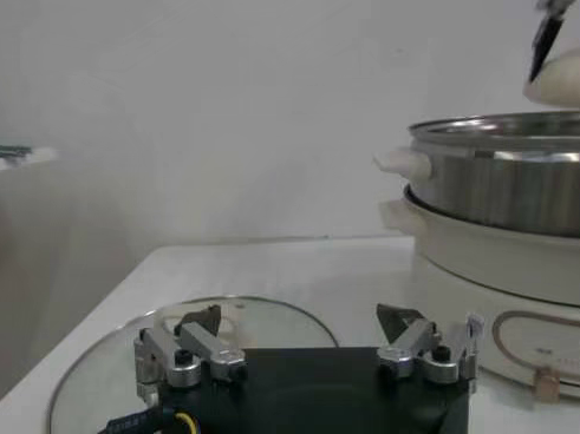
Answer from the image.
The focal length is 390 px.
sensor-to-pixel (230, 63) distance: 665 mm
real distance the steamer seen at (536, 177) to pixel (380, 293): 282 mm
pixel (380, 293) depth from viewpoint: 533 mm
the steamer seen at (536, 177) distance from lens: 291 mm
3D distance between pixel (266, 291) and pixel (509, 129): 385 mm
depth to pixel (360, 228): 744 mm
